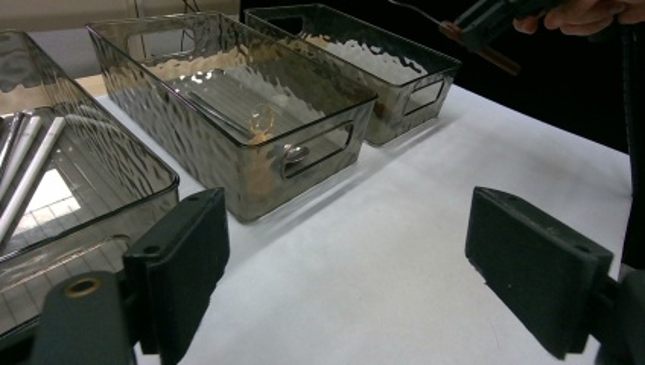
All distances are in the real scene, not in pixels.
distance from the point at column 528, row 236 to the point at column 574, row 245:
0.9 centimetres
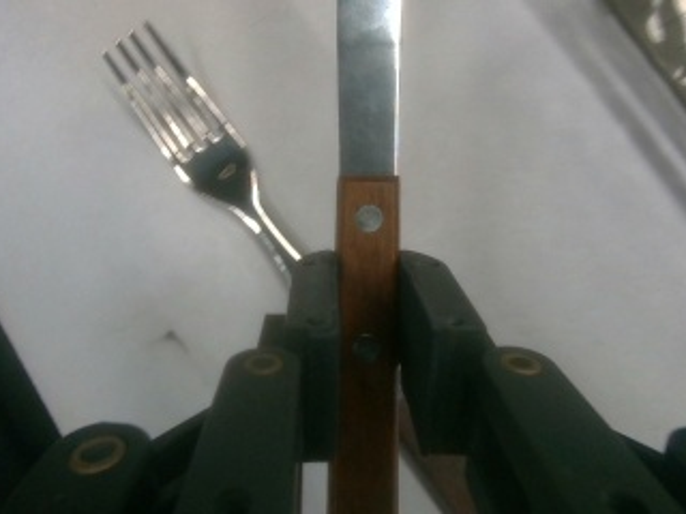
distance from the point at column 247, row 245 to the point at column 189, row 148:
4.0 centimetres
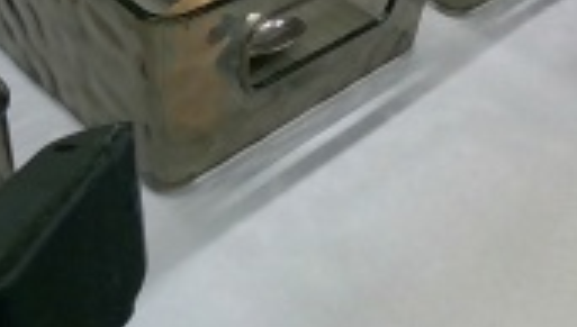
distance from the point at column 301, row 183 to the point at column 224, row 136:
3.5 centimetres
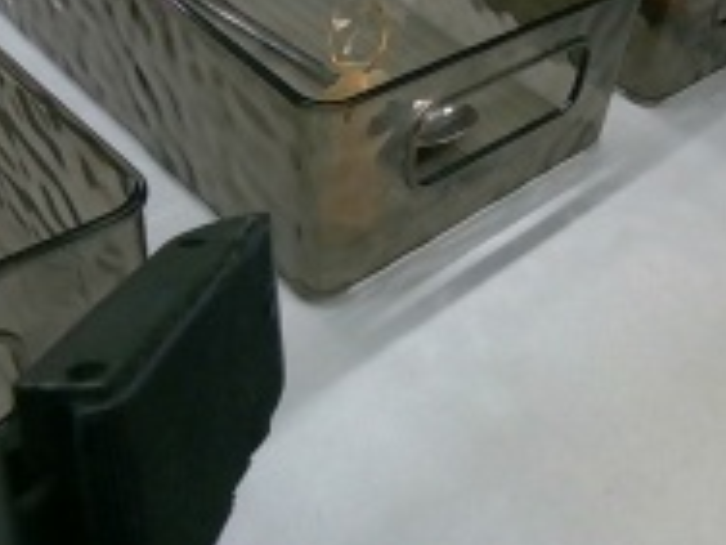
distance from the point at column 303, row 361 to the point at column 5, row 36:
20.8 centimetres
